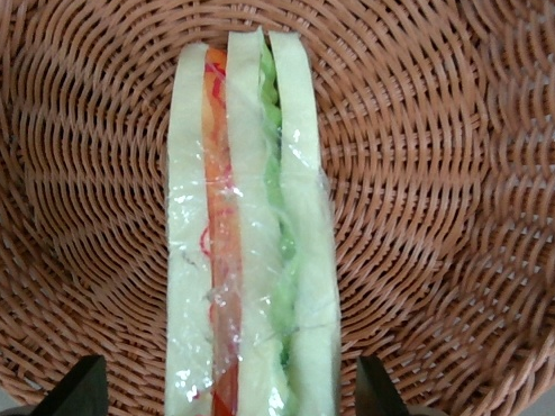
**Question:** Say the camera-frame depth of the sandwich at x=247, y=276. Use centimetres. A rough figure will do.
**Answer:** Around 12 cm.

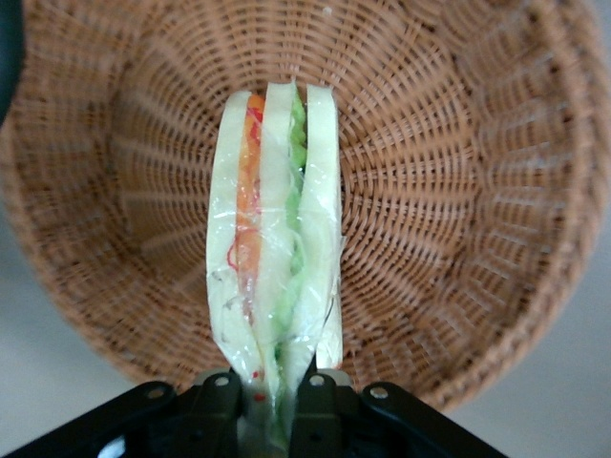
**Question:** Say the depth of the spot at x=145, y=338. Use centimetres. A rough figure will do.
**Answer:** Around 24 cm.

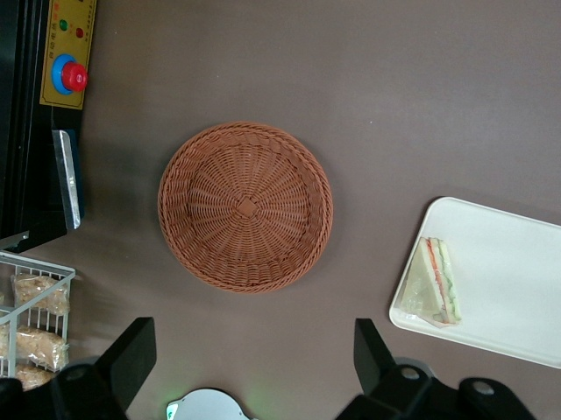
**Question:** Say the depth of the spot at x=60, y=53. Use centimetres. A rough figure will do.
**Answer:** Around 49 cm.

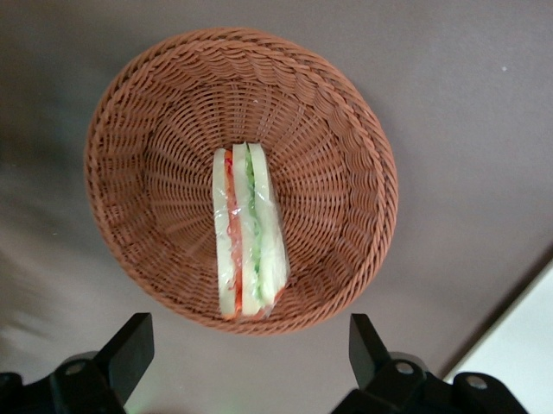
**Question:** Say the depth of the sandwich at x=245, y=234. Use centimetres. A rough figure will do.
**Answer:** Around 27 cm.

